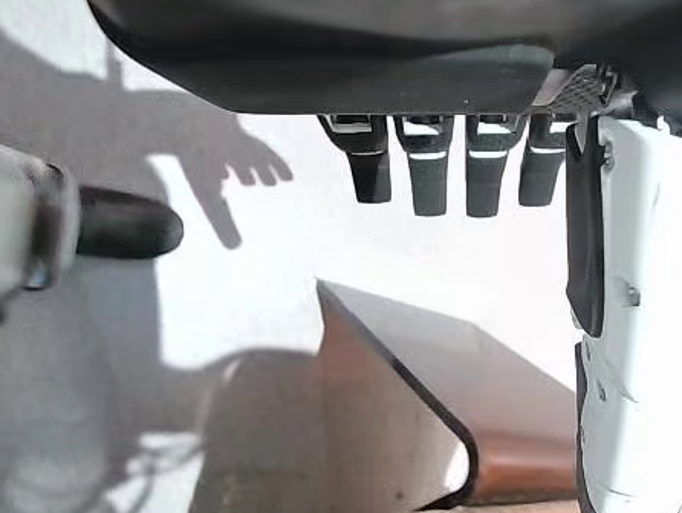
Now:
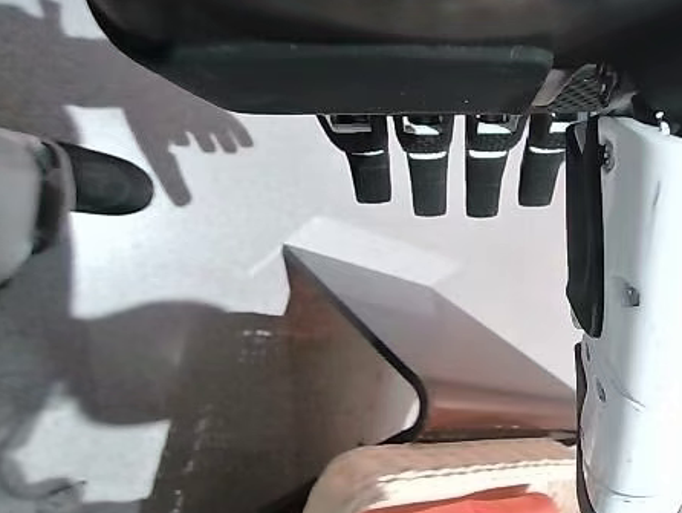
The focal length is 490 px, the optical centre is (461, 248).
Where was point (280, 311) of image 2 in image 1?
[314, 350]
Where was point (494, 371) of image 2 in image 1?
[549, 418]
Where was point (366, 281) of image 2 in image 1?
[404, 317]
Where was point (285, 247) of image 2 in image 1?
[319, 282]
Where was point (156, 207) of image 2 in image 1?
[195, 248]
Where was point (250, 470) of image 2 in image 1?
out of view
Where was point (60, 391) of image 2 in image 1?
[85, 440]
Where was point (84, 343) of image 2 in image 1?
[112, 389]
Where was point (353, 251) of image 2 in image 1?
[391, 286]
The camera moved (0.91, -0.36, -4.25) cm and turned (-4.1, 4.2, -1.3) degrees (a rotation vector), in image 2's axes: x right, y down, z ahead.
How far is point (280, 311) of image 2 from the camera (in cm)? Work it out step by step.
Same point in image 1: (314, 350)
Lens distortion: small
Without the rotation = (314, 350) rotated by (4.1, -4.2, 1.3) degrees = (274, 312)
Shift in x = 274 - 280 = -6 px, too small to triangulate
Depth by eye ≈ 62.7 cm
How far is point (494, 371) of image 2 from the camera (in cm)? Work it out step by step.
Same point in image 1: (549, 418)
Lens distortion: small
Without the rotation = (549, 418) rotated by (4.1, -4.2, 1.3) degrees = (507, 380)
Shift in x = 507 - 494 = 13 px
Pixels from centre = 507 - 461 = 46 px
Depth = (focal length · move right - pixels from centre · move ahead) / shift = (490 · 0.91 - 46 · (-4.25)) / 13 = (445.9 - (-195.5)) / 13 = 641.4 / 13 = 49.3 cm
